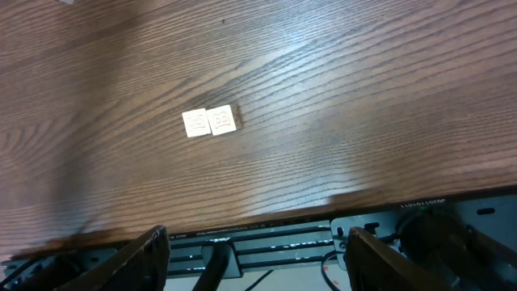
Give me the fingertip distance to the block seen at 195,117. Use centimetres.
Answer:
Something like 23.5 centimetres.
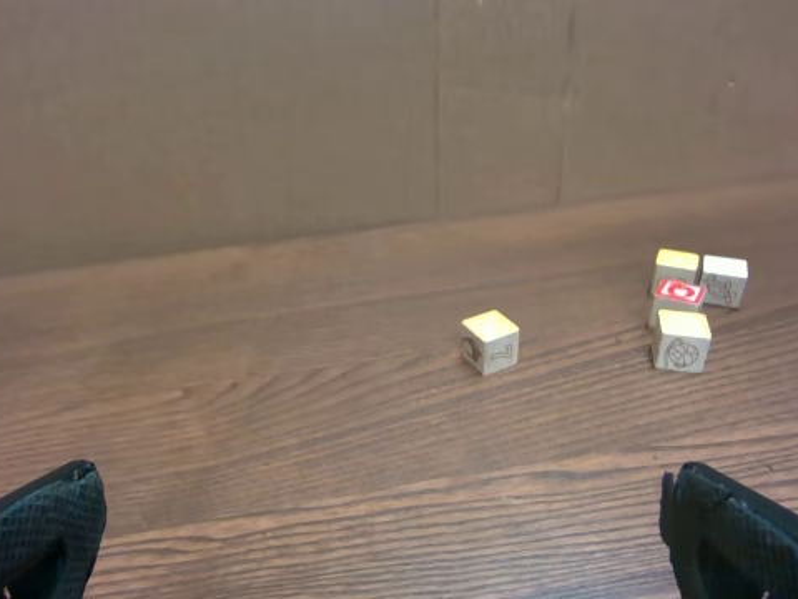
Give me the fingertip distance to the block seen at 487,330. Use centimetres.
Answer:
Something like 29.3 centimetres.
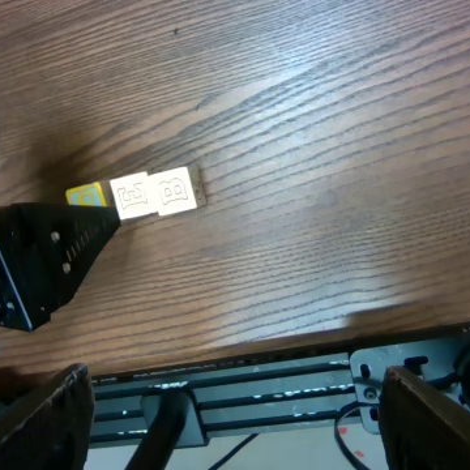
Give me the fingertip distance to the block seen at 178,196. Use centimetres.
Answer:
Something like 21.9 centimetres.
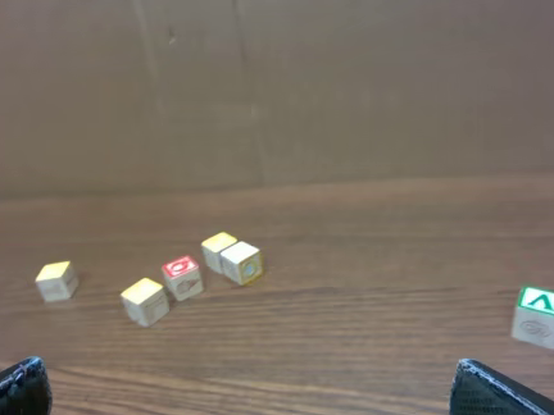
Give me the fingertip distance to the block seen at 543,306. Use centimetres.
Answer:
Something like 28.7 centimetres.
